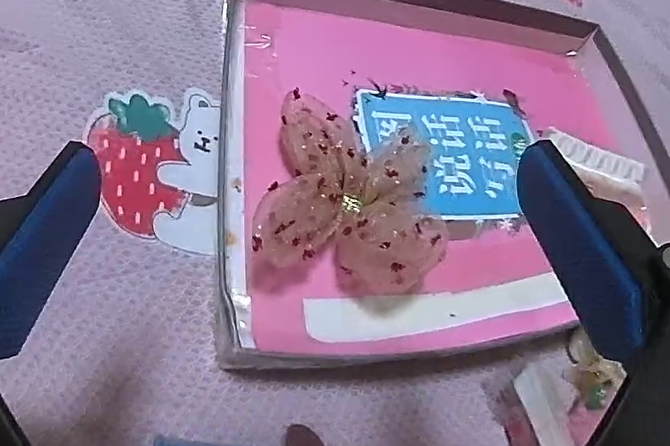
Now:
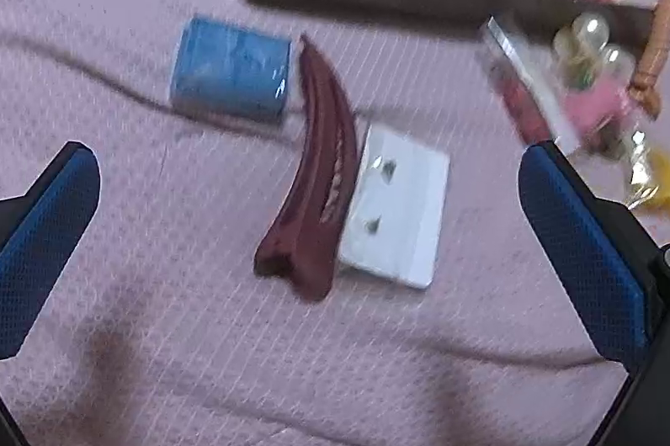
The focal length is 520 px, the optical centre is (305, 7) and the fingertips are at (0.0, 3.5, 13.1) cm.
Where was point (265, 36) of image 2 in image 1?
out of view
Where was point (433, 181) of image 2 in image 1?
out of view
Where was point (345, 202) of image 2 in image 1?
out of view
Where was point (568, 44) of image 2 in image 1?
[586, 348]
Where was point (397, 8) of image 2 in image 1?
[399, 359]
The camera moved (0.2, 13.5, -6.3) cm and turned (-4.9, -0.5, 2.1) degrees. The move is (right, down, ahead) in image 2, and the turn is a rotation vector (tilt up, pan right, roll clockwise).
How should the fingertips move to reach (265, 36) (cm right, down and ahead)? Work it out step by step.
Same point in image 1: out of view, so can't triangulate
Estimated depth: about 20.5 cm
Right of the camera = (x - centre x) * depth / focal length = (265 - 305) * 20.5 / 520 = -1.6 cm
Down from the camera = (y - centre y) * depth / focal length = (36 - 7) * 20.5 / 520 = 1.1 cm
From the fingertips = (right, down, depth) - fingertips = (-1.6, 1.1, 20.5) - (0.0, 3.5, 13.1) = (-1.6, -2.4, 7.4) cm
Would the fingertips close on that exact spot? no
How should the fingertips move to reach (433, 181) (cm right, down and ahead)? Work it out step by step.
Same point in image 1: out of view, so can't triangulate
Estimated depth: about 20.6 cm
Right of the camera: about 5.4 cm
Down from the camera: about 7.3 cm
From the fingertips = (right, down, depth) - fingertips = (5.4, 7.3, 20.6) - (0.0, 3.5, 13.1) = (5.4, 3.8, 7.5) cm
Would the fingertips close on that exact spot? no
